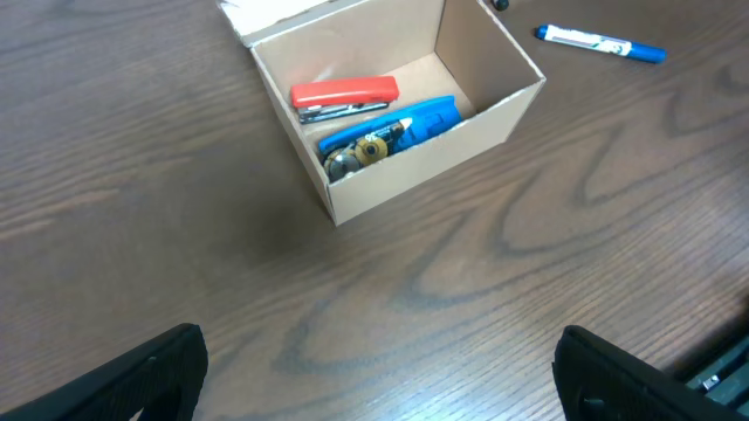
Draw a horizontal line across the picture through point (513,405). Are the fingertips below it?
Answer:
No.
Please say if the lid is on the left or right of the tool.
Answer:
The lid is positioned to the gripper's left.
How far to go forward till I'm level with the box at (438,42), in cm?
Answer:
Measured along the approach axis, the fingertips are short of the box by 37.0 centimetres.
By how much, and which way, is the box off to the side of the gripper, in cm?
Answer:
To line the gripper up with the box, it needs to move 6.4 centimetres to the right.
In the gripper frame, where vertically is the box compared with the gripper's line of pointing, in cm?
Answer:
Viewed through the wrist-mounted camera, the box is displaced vertically from the gripper's boresight by 5.6 centimetres up.
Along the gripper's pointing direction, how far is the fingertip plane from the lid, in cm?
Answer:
The forward distance from the fingertips along the gripper's axis to the lid is 38.8 centimetres.
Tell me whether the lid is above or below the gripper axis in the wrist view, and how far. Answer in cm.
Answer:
The up/down offset of the lid from the tool axis, in the gripper's frame, is 8.0 centimetres up.
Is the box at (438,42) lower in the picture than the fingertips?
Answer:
No.
